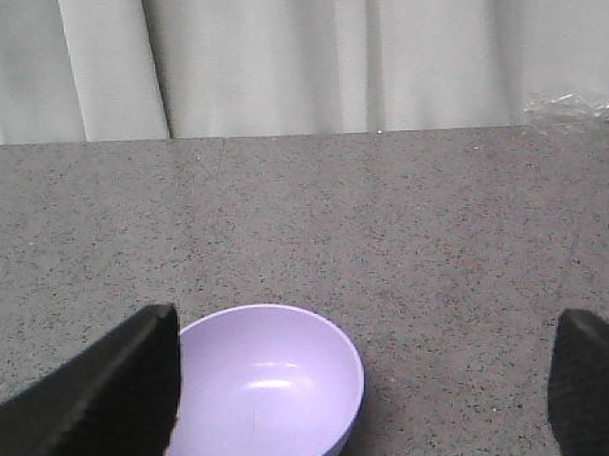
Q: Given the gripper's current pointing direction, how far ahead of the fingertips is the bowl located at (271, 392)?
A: 10.2 in
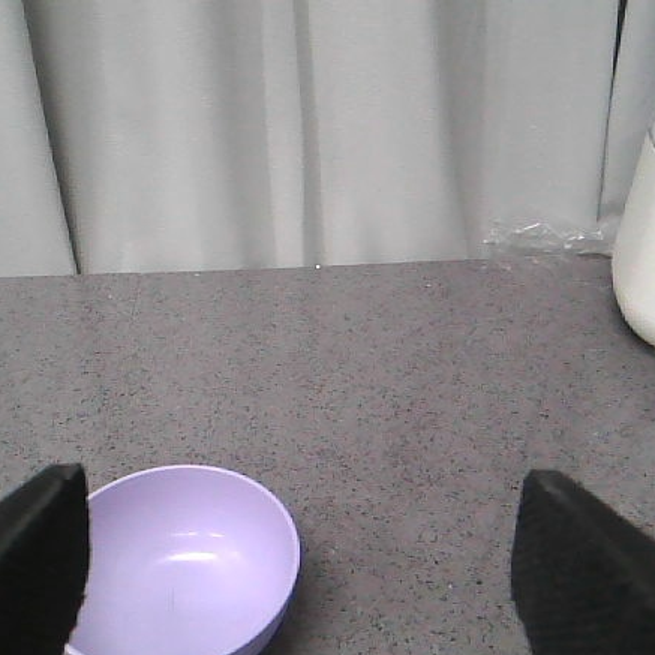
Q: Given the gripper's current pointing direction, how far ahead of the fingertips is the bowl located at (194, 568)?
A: 10.1 in
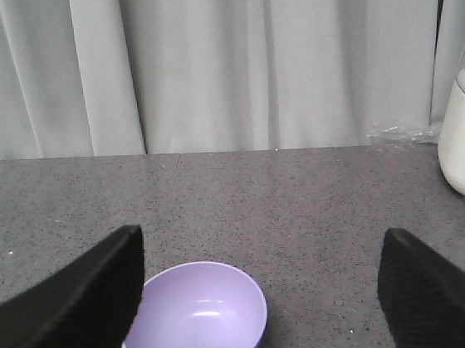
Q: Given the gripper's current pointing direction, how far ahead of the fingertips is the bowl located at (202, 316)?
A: 9.6 in
